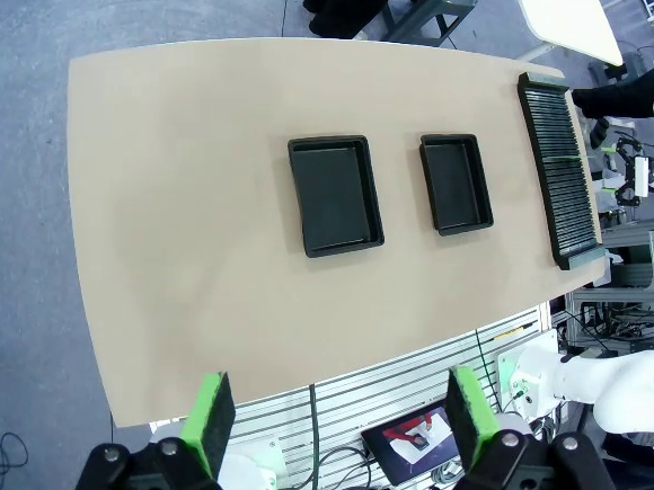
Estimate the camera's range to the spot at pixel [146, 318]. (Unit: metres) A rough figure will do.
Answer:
Looks like 0.56 m.
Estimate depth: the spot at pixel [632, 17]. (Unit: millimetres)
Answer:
It's roughly 2975 mm from the lens.
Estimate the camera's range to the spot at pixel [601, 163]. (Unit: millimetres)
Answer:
Looks like 2458 mm.
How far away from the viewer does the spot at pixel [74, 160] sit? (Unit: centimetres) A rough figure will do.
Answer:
Looks like 53 cm.
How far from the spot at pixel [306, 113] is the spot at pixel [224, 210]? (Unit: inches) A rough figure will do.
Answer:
Somewhere around 9 in.
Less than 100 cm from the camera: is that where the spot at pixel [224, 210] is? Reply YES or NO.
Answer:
YES
